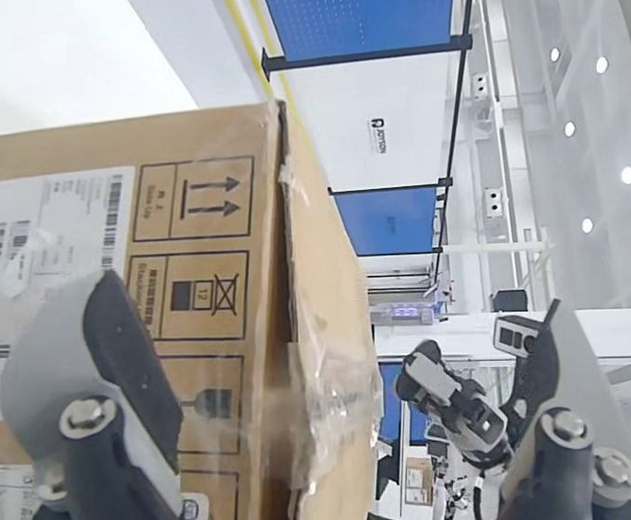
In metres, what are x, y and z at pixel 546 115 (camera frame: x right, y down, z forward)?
(4.061, -2.547, 7.641)

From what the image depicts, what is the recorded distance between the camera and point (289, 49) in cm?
250.2

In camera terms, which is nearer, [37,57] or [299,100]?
[37,57]

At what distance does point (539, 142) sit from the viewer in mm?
7589

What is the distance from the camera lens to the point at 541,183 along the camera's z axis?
7.422m

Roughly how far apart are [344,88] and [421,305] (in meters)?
3.993

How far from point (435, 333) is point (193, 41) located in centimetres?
544.0

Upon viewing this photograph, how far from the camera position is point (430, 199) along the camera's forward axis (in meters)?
3.788

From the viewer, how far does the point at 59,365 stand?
0.084 m

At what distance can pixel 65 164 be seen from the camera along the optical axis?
198 millimetres

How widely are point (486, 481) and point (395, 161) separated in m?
3.122

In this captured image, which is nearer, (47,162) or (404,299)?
(47,162)

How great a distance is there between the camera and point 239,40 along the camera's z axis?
7.311ft

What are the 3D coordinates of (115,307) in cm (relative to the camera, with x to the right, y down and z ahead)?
(-4.5, 1.1, 10.1)

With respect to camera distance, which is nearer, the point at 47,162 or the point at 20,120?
the point at 47,162

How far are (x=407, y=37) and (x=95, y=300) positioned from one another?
2.617 meters

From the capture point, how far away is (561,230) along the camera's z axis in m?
7.196

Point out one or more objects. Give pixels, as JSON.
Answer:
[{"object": "box", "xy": [69, 230]}]
